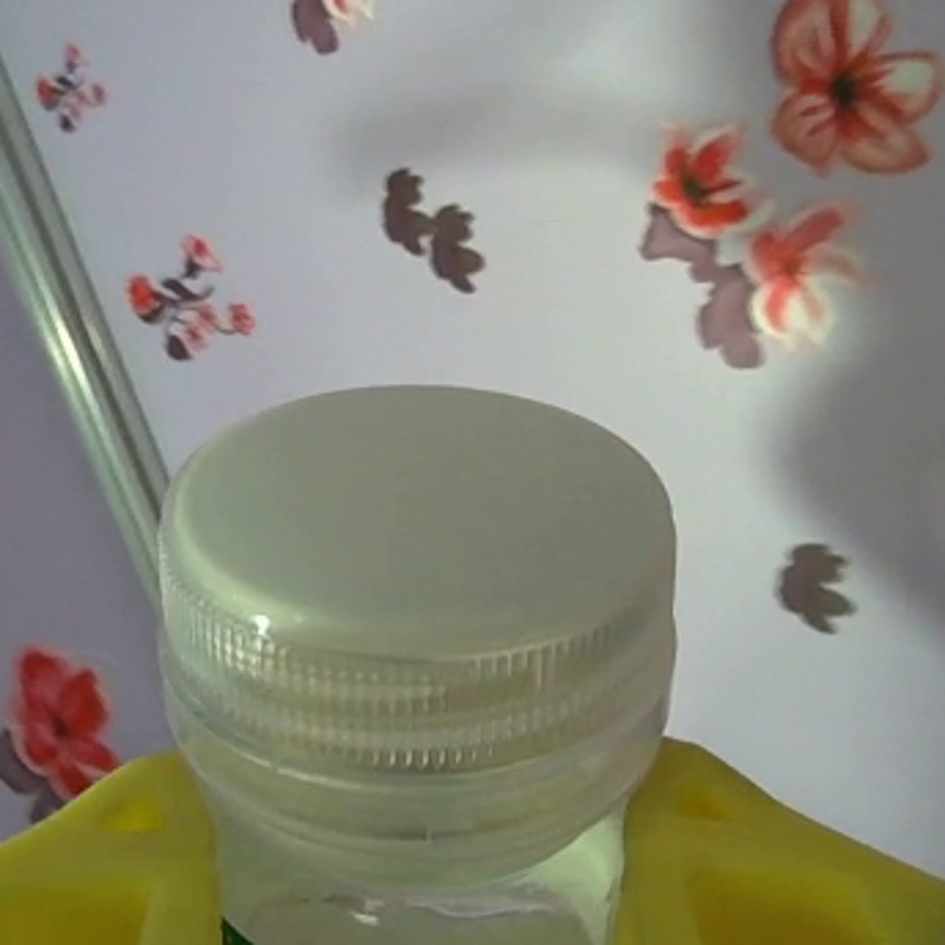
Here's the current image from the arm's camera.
[request] need width of the white ribbed cap at <421, 575>
Use a full sentence.
[reply] The white ribbed cap at <421, 575> has a width of 3.7 cm.
[request] Could you estimate how far the white ribbed cap at <421, 575> is from the camera? Use a full sentence.
[reply] As far as I can tell, the white ribbed cap at <421, 575> is 7.6 cm from the camera.
